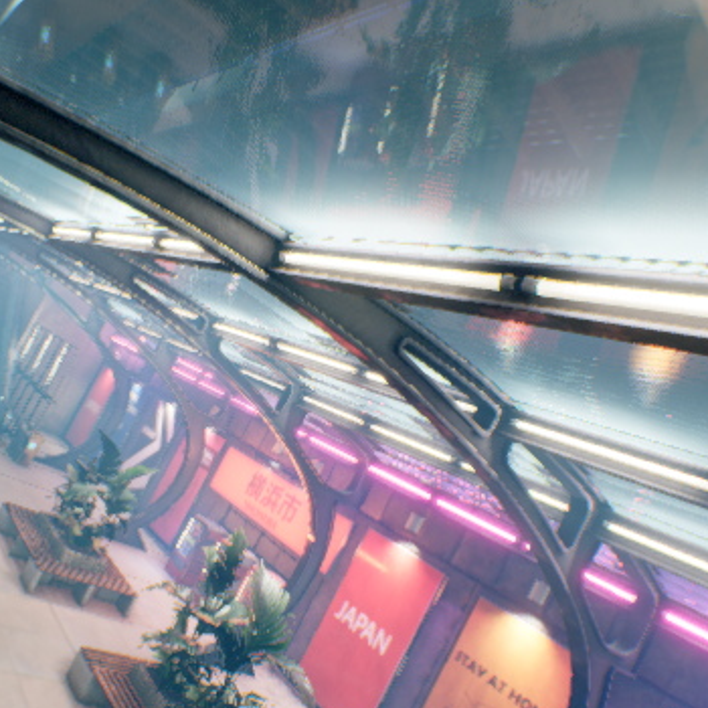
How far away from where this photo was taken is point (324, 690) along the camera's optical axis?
15.3 meters

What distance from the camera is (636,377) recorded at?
37.4m

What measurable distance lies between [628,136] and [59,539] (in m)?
16.4

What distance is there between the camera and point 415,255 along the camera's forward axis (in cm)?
419

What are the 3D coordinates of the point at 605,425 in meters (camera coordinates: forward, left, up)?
(37.13, -13.15, -4.04)

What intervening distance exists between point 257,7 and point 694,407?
28.2 metres

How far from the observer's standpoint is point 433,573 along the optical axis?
1506 cm

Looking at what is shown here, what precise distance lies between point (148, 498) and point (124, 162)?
22.2m

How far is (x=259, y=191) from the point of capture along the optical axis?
28.2m

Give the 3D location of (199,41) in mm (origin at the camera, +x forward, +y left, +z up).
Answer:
(20965, 5102, 9969)

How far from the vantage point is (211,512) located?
2147 cm

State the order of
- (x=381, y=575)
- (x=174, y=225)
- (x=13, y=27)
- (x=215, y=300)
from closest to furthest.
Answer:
(x=174, y=225), (x=381, y=575), (x=13, y=27), (x=215, y=300)

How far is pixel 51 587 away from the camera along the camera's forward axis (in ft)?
45.1

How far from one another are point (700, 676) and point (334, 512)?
25.9ft

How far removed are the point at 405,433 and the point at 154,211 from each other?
853 cm

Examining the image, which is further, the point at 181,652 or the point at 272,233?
the point at 181,652

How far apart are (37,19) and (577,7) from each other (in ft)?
53.6

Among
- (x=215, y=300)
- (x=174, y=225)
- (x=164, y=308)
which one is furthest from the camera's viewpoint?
(x=215, y=300)

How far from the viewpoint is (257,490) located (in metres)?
20.0

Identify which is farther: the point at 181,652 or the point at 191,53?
the point at 191,53

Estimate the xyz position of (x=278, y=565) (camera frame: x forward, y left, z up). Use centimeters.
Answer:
(1838, 228, -620)

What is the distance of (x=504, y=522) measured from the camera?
1455 cm

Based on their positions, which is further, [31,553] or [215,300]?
[215,300]
